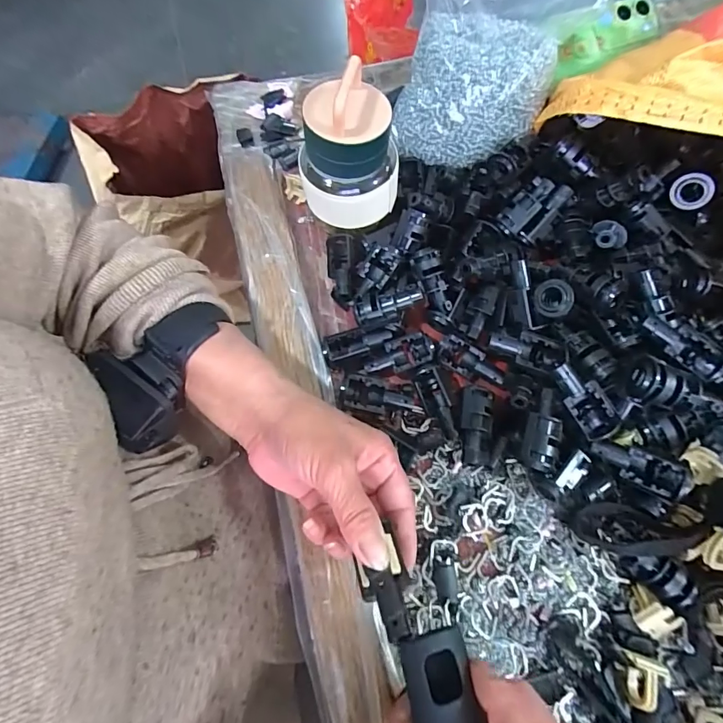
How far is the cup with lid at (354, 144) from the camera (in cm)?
31.4
